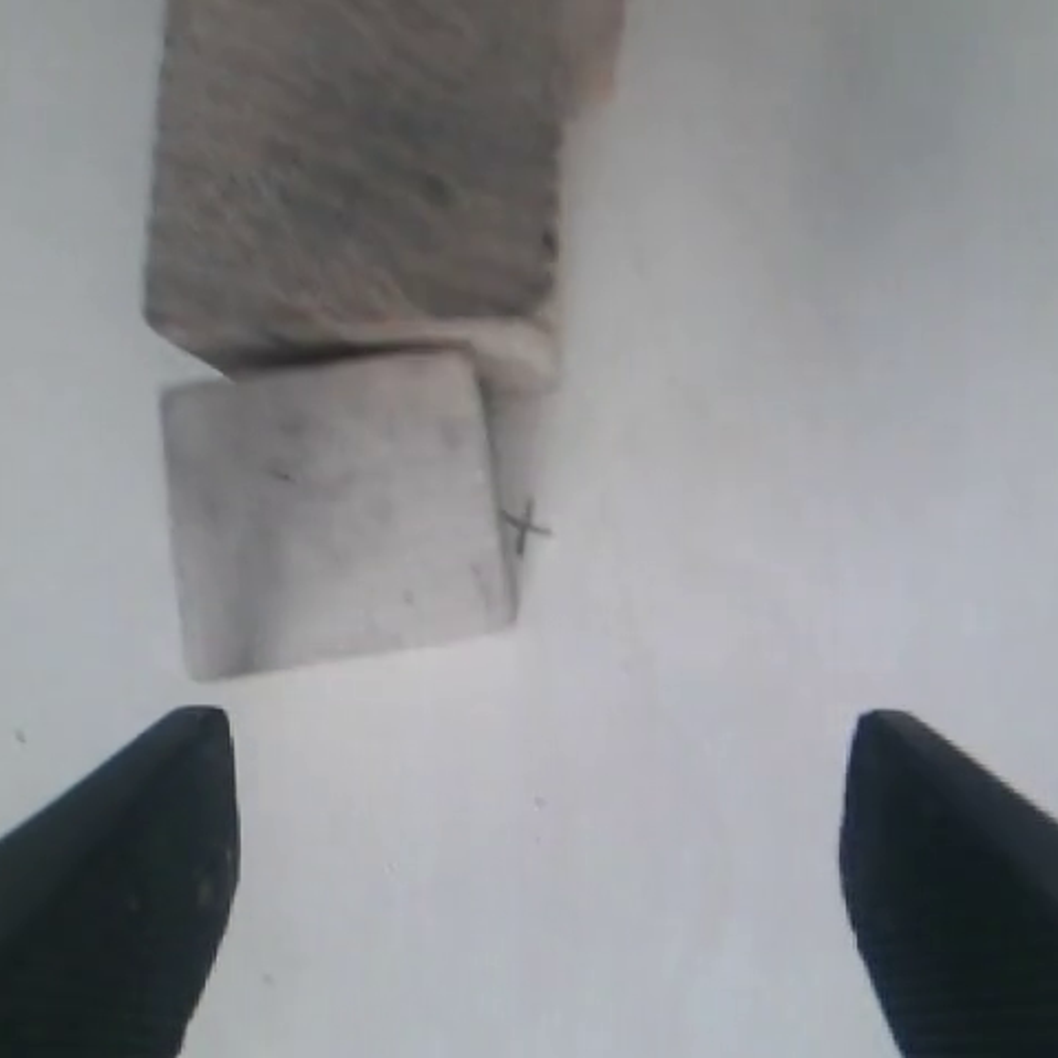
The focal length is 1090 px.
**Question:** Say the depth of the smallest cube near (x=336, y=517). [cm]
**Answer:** 13 cm

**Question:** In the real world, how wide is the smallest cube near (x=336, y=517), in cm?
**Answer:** 4 cm

